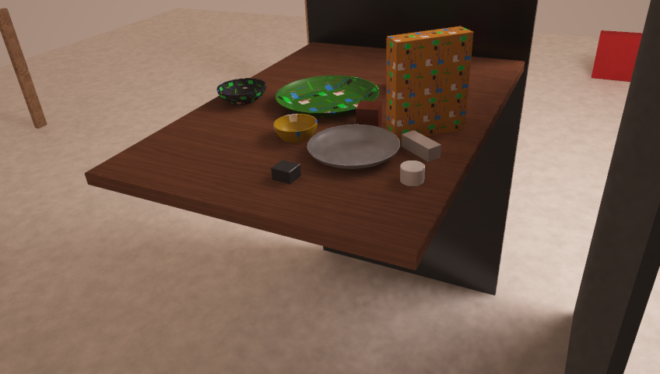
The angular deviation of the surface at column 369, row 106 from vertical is 88°.
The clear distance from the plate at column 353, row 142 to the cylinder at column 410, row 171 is 4 cm.
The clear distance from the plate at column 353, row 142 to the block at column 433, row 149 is 1 cm.
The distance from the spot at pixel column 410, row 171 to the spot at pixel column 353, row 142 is 21 cm.
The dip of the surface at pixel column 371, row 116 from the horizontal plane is 90°.
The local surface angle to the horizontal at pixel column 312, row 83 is 36°.
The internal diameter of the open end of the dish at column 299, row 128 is 9 cm.
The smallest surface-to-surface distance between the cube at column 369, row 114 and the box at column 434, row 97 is 2 cm.
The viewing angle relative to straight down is 59°.
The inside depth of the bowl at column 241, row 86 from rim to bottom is 4 cm.
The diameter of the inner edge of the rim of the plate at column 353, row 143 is 19 cm.
